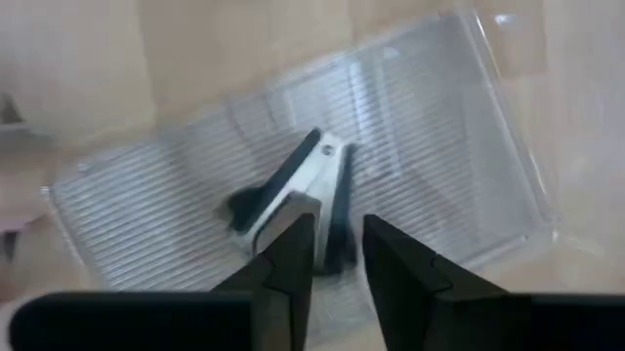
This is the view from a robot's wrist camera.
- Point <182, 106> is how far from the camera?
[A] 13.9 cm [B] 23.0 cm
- A
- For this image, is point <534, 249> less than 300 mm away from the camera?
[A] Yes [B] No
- A
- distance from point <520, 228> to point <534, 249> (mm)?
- 13 mm
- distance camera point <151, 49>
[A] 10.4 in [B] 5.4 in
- B
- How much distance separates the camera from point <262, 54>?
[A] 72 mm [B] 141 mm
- B
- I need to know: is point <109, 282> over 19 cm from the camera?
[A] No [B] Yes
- A
